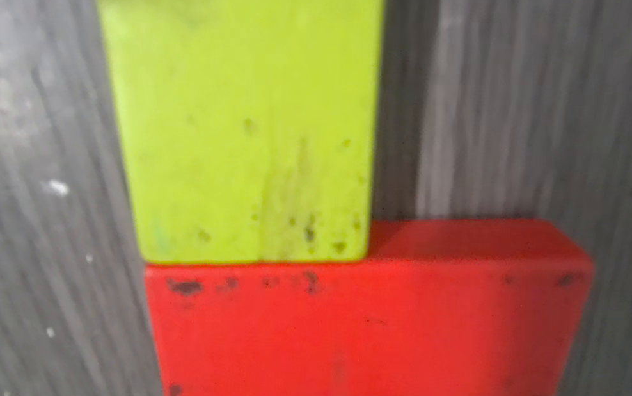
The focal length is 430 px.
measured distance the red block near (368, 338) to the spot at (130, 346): 4.5 cm
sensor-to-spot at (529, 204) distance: 7.1 cm
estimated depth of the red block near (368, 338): 6.0 cm
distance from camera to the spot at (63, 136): 6.3 cm
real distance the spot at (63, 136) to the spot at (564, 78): 7.3 cm
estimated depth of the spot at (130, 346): 7.6 cm
